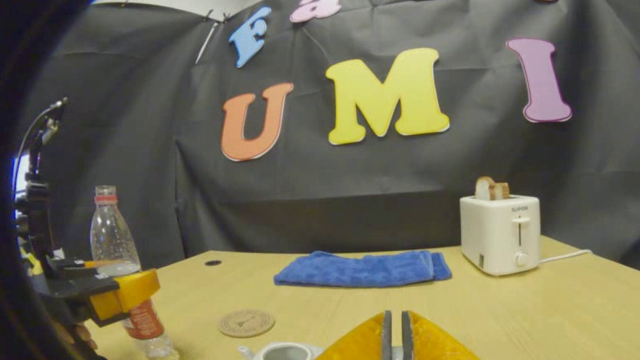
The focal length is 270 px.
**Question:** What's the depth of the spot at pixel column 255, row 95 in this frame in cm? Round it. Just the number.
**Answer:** 96

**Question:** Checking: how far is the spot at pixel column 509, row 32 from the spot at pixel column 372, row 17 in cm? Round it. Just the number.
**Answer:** 47

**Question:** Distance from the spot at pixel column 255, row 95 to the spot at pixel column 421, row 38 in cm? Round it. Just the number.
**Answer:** 61

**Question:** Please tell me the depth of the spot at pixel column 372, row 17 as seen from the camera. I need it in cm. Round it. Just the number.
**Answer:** 81

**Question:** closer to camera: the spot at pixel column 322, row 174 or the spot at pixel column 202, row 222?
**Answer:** spot at pixel column 322, row 174

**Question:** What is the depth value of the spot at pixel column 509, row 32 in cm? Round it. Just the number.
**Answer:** 57

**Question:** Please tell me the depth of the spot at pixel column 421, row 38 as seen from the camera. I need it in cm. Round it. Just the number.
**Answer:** 71

